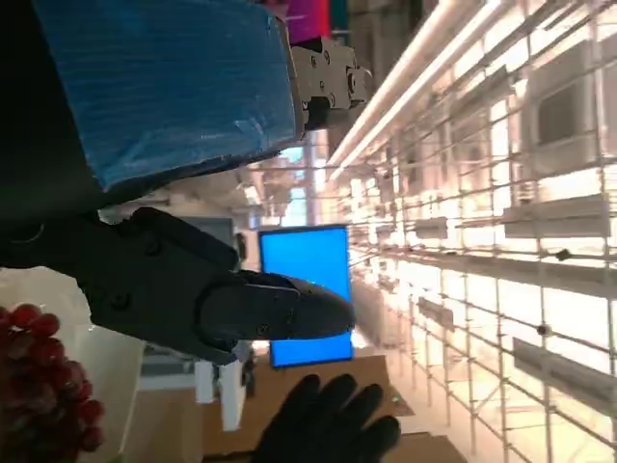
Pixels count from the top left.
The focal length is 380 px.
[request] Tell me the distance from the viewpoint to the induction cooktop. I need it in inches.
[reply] No induction cooktop in view
